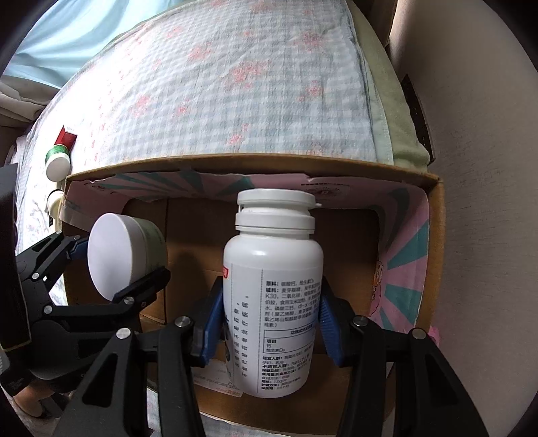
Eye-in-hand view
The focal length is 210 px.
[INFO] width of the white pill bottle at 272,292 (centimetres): 4.7
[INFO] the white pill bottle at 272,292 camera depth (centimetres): 8.5
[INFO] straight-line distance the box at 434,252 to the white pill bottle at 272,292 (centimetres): 8.0
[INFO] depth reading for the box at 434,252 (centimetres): 7.7
